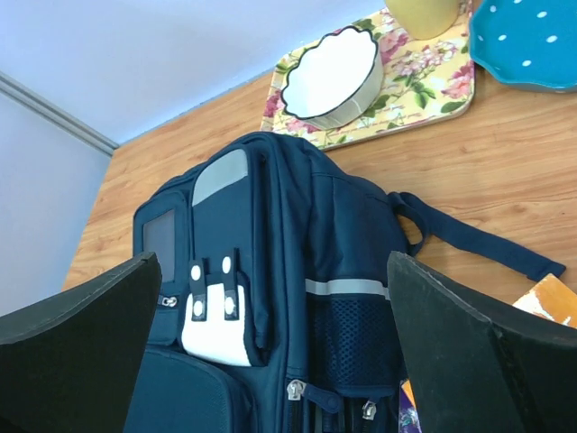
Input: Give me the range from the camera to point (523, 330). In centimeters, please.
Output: around 7.5 centimeters
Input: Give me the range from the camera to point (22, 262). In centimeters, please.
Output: around 79.0 centimeters
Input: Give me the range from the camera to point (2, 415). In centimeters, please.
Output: around 6.5 centimeters
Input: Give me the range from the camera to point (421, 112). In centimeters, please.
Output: around 43.7 centimeters
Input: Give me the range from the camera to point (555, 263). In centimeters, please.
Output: around 29.7 centimeters
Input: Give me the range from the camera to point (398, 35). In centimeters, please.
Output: around 51.1 centimeters
